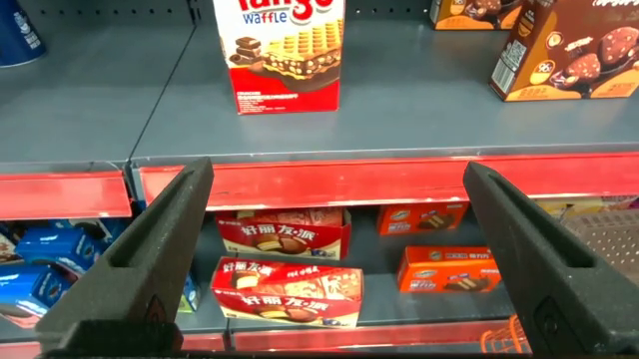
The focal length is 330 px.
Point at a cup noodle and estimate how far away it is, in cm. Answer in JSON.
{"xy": [281, 34], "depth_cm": 24.3}
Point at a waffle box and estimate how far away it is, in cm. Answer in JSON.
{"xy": [290, 293], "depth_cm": 48.2}
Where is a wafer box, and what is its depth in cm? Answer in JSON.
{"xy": [437, 268], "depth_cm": 54.5}
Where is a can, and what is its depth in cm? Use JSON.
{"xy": [23, 49], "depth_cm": 34.6}
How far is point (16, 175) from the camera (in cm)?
24.8
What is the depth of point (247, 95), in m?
0.276
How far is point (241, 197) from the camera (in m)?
0.261
